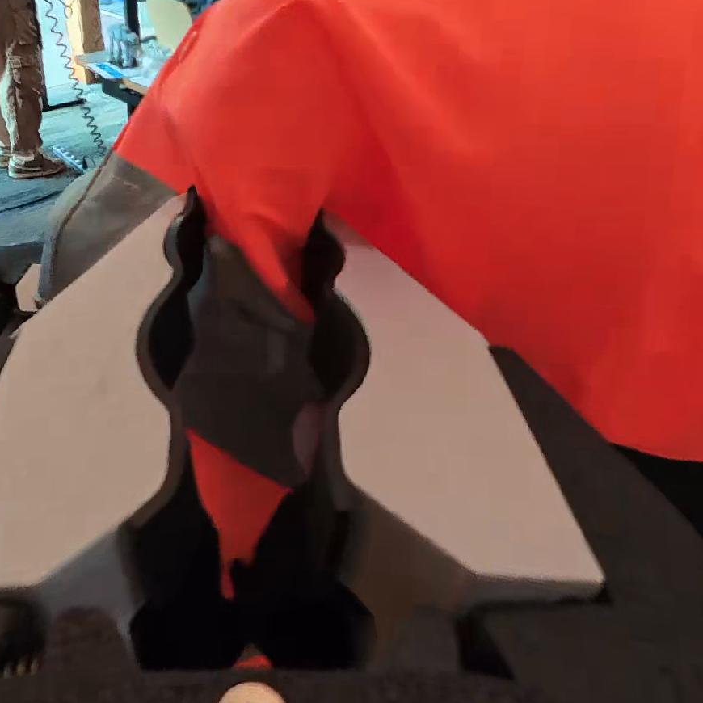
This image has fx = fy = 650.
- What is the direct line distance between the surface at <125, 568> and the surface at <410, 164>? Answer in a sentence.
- The surface at <125, 568> and the surface at <410, 164> are 85 millimeters apart.
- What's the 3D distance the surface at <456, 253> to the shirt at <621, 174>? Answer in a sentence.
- The vector from the surface at <456, 253> to the shirt at <621, 174> has a length of 32 millimeters.
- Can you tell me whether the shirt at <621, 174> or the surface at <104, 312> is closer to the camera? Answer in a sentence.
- Comparing the shirt at <621, 174> and the surface at <104, 312>, the smaller distance from the camera belongs to the surface at <104, 312>.
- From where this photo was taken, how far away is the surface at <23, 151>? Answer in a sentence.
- Seen from the camera, the surface at <23, 151> lies at a depth of 2980 millimeters.
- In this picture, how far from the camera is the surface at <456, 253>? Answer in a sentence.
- In this image, the depth of the surface at <456, 253> is roughly 130 millimeters.
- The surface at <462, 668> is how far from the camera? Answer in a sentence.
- In camera coordinates, the surface at <462, 668> has a depth of 70 millimeters.
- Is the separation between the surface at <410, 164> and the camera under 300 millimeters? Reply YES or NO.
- YES
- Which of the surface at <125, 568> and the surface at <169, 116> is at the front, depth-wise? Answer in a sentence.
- Out of the surface at <125, 568> and the surface at <169, 116>, closest to the camera is the surface at <125, 568>.
